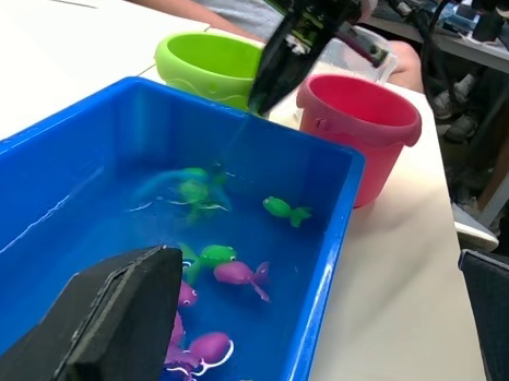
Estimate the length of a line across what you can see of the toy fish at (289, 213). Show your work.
Actual size ~ 3.6 cm
Edge pixels: (264, 205), (305, 218)
Size in pixels = sqrt((305 - 264)**2 + (218 - 205)**2) = 43 px
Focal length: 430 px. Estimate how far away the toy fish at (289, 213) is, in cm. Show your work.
Depth = focal length * actual size / size in pixels = 430 * 3.6 / 43 = 36.0 cm
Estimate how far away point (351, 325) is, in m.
0.30
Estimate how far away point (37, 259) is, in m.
0.26
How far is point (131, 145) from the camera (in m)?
0.34
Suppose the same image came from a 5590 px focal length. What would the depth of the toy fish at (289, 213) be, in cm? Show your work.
Depth = focal length * actual size / size in pixels = 5590 * 3.6 / 43 = 468.0 cm
